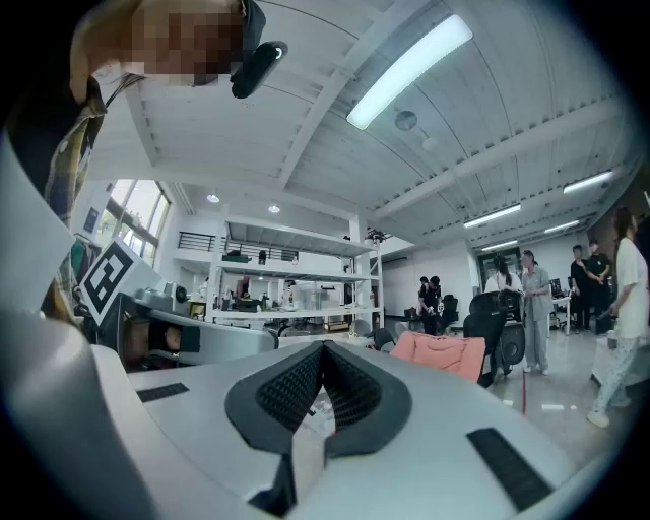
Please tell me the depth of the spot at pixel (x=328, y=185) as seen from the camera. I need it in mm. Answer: 2283 mm
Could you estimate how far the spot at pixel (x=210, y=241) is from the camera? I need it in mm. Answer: 5936 mm
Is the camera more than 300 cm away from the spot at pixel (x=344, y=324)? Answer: Yes
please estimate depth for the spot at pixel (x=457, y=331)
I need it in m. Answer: 3.366 m
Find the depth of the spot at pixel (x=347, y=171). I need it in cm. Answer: 198.4 cm
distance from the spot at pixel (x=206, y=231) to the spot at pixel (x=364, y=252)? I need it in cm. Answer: 672.2 cm
